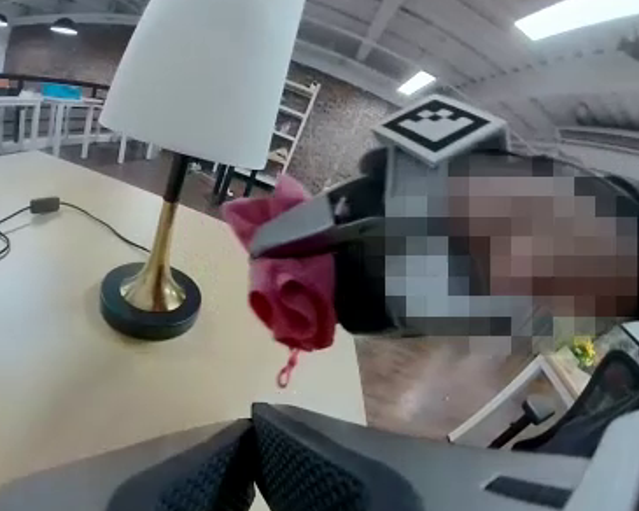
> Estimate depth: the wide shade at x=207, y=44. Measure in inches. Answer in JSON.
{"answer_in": 5.5}
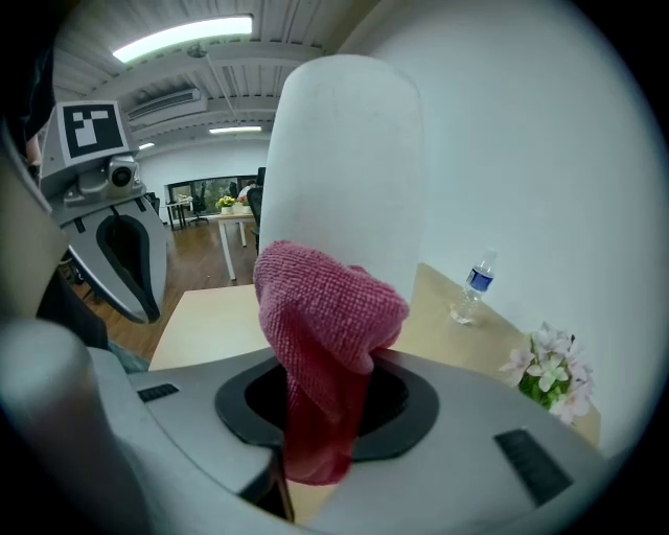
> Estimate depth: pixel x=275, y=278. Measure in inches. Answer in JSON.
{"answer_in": 2.8}
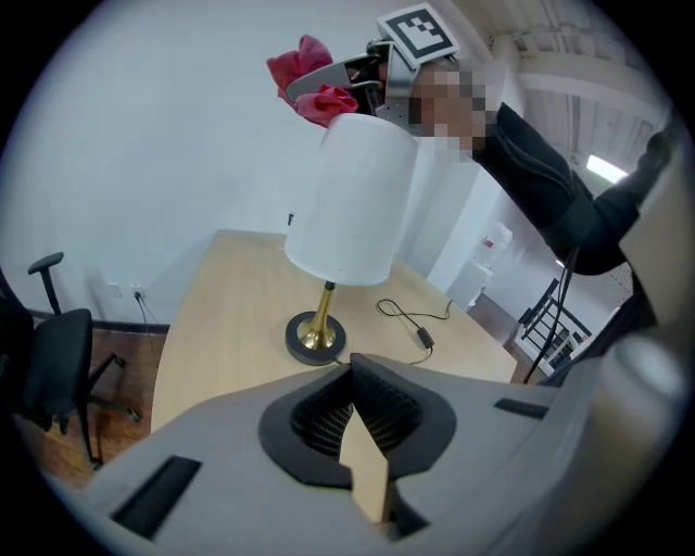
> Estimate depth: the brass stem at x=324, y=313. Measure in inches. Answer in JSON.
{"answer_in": 11.9}
